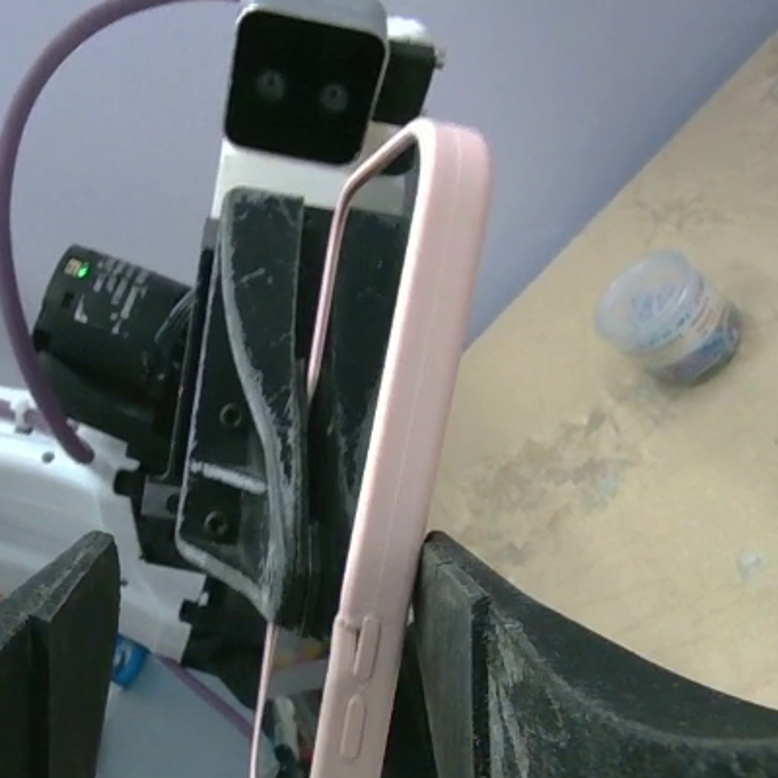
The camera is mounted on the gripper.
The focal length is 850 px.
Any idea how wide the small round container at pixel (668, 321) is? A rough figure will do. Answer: 7 cm
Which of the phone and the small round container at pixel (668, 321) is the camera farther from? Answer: The small round container
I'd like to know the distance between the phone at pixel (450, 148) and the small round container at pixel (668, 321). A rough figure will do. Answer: 36 cm
